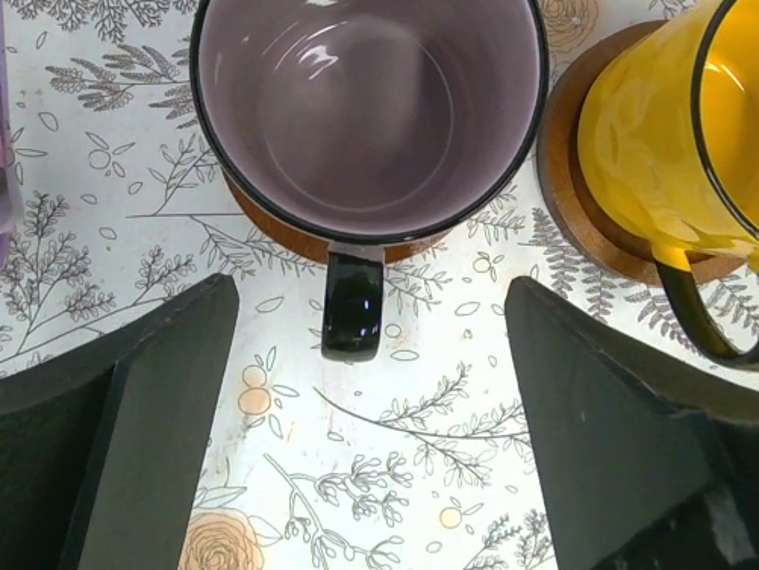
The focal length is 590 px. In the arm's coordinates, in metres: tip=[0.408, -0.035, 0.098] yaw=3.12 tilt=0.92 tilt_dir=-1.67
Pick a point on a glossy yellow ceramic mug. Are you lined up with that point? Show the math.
Glossy yellow ceramic mug: at (721, 129)
Going straight down, the gripper lands at: (367, 287)
Offset right in the picture ≈ 0.151 m
Offset up in the picture ≈ 0.057 m
Picture right, in the arm's axes = (cos(yaw), sin(yaw)) = (cos(3.12), sin(3.12)) = (-1.000, 0.022)
Picture up, in the arm's axes = (-sin(yaw), cos(yaw)) = (-0.022, -1.000)
Move = offset right × picture right + offset up × picture up = 0.151 × (-1.000, 0.022) + 0.057 × (-0.022, -1.000) = (-0.152, -0.054) m
Goal = tip + move = (0.408, -0.035) + (-0.152, -0.054) = (0.256, -0.089) m
Distance to move = √((-0.152)² + (-0.054)²) = 0.161 m
Lined up (within 0.02 m)? 0.161 ≥ 0.02, so no
